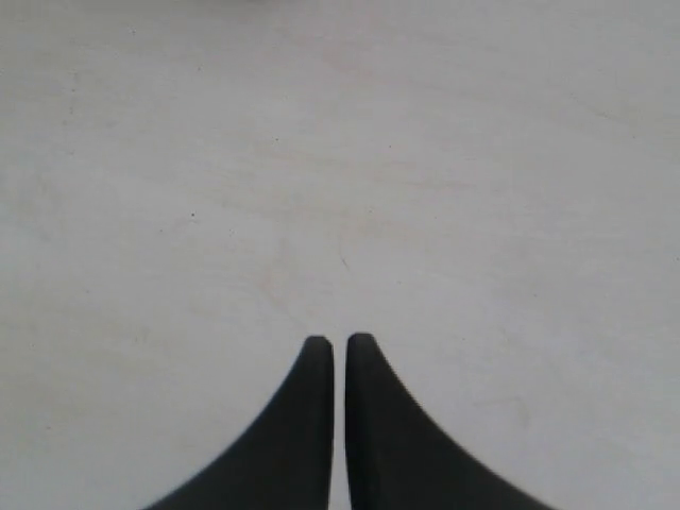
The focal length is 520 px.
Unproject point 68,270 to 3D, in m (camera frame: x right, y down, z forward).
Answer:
(-0.170, 0.023, 0.333)

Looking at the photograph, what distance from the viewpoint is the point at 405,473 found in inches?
2.60

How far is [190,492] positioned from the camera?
0.202 ft

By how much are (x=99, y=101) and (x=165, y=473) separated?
0.790 ft

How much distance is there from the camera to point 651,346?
0.250 metres

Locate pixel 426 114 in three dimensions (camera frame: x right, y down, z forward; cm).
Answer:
(5.1, -6.9, 30.2)

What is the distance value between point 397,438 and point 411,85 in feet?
0.860

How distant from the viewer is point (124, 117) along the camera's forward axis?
0.350 meters

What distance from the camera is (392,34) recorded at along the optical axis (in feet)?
1.044

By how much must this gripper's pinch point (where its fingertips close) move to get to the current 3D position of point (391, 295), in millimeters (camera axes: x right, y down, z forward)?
(29, 2, 164)

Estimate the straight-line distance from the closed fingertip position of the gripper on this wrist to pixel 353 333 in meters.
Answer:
0.165

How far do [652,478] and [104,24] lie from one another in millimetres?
422

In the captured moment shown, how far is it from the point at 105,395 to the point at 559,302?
258 millimetres

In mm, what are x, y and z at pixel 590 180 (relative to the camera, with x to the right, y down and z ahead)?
(130, -28, 273)

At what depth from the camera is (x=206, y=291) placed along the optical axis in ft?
1.013

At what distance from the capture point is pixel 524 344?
26.3 cm

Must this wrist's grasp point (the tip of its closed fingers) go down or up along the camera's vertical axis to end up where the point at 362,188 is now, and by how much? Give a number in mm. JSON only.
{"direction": "up", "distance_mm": 58}

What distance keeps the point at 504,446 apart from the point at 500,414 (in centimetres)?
1.5

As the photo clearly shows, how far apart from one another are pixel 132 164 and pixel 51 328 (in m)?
0.114

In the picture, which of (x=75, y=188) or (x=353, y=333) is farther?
(x=75, y=188)

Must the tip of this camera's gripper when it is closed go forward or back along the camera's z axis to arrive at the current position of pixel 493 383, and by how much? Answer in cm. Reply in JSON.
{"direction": "forward", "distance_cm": 14.3}

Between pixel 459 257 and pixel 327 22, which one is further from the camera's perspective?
pixel 327 22

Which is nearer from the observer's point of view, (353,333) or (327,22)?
(353,333)

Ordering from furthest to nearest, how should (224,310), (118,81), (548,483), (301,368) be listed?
(118,81), (224,310), (548,483), (301,368)

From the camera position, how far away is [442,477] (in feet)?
0.214

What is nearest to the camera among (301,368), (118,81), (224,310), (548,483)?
(301,368)

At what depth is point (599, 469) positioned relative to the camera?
244 mm
